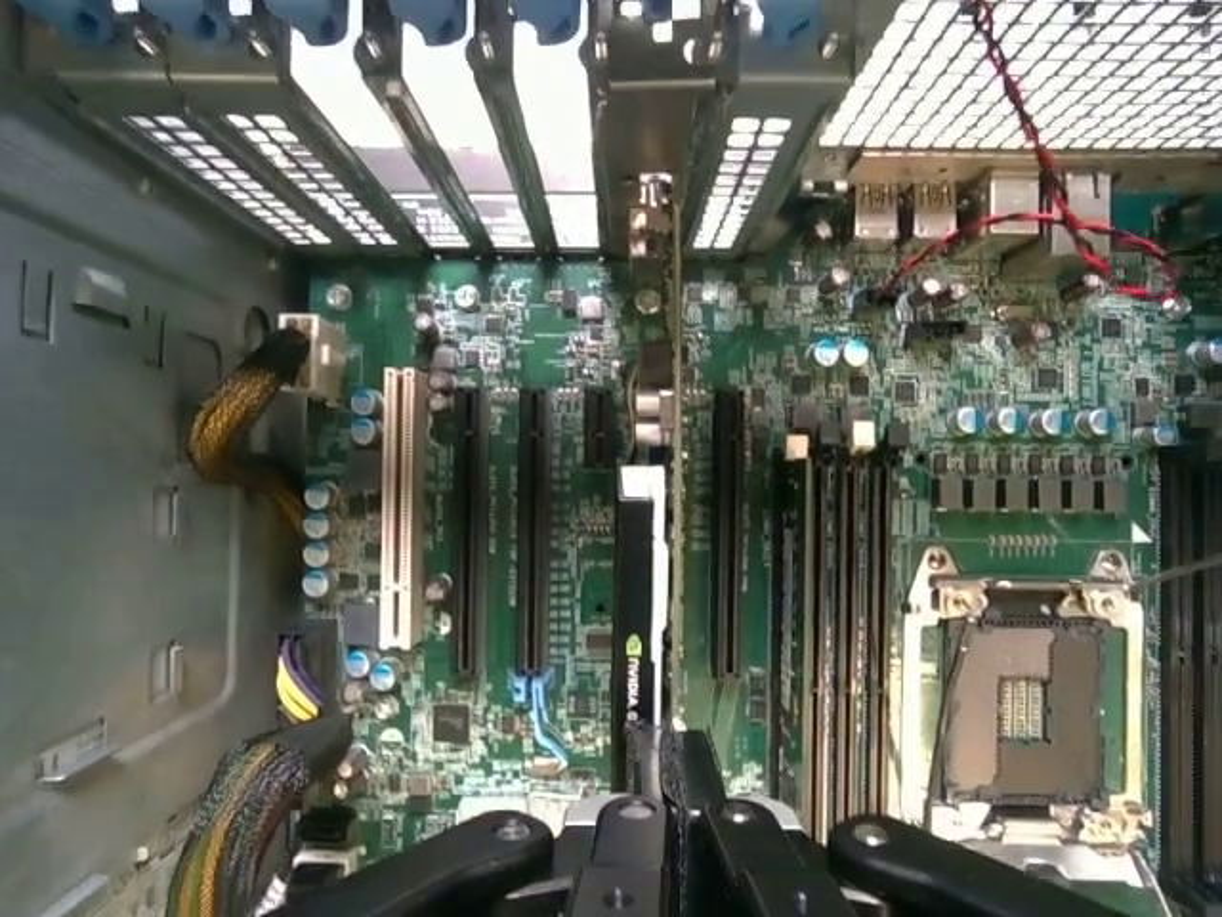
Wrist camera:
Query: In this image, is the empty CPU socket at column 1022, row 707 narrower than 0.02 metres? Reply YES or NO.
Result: NO.
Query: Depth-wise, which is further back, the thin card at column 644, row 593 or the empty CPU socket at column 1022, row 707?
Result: Looking at the thin card at column 644, row 593 and the empty CPU socket at column 1022, row 707, the one further back is the empty CPU socket.
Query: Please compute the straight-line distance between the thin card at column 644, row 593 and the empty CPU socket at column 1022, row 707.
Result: Straight-line distance, the thin card at column 644, row 593 to the empty CPU socket at column 1022, row 707: 5.9 inches.
